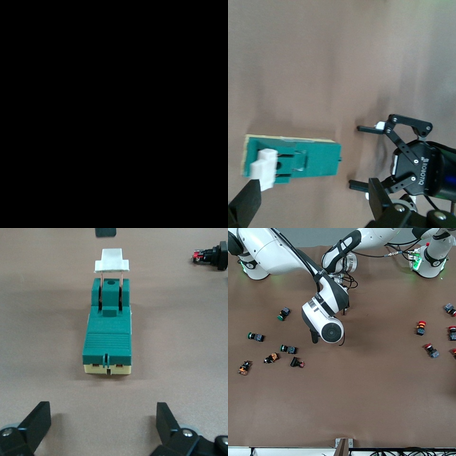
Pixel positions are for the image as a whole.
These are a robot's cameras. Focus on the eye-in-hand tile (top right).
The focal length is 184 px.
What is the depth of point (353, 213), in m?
0.314
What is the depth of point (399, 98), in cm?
33.8
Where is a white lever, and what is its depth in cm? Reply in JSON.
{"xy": [264, 169], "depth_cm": 16.8}
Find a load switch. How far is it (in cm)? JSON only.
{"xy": [311, 159], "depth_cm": 22.8}
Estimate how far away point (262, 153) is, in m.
0.172
